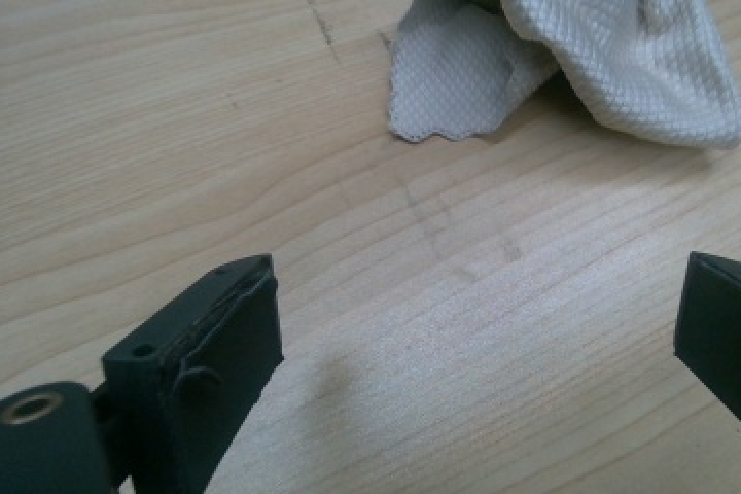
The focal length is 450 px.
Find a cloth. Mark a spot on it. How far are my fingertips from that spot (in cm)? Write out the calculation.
Where the fingertips would meet: at (468, 272), depth ≈ 11.2 cm
Cloth: at (634, 48), depth ≈ 15.6 cm
Ahead = object depth - fingertip depth = 15.6 - 11.2 = 4.4 cm
Right of the fingertips ≈ 6.3 cm
Down from the fingertips ≈ -7.7 cm
Straight-line distance = √(ahead² + right² + down²) = √(4.4² + 6.3² + (-7.7)²) = 10.9 cm
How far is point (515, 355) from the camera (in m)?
0.12
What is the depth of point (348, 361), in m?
0.12
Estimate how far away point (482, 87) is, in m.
0.16
